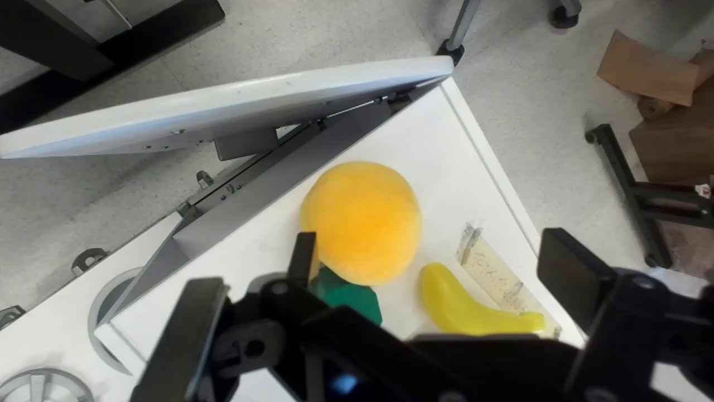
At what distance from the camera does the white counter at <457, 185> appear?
The white counter at <457, 185> appears at a camera distance of 27.5 centimetres.
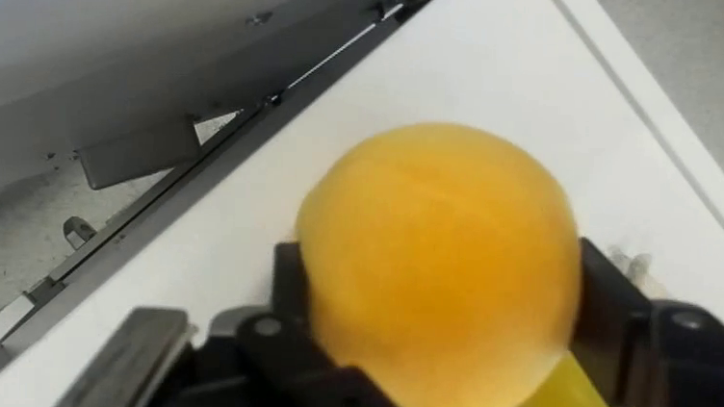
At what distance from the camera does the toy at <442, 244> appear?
The toy at <442, 244> appears at a camera distance of 14.5 centimetres.
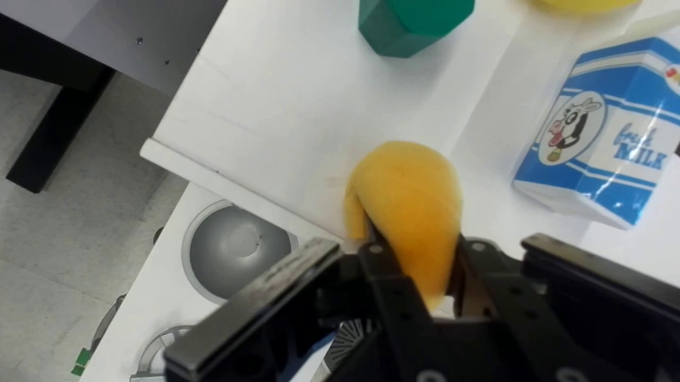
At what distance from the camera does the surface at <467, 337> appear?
The surface at <467, 337> appears at a camera distance of 8.9 centimetres.
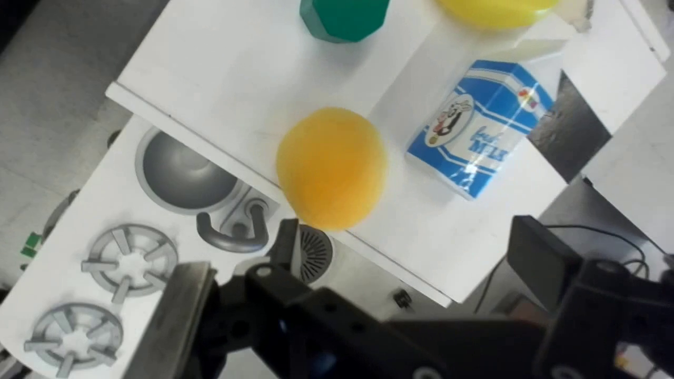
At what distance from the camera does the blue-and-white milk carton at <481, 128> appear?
The blue-and-white milk carton at <481, 128> appears at a camera distance of 22.1 centimetres.
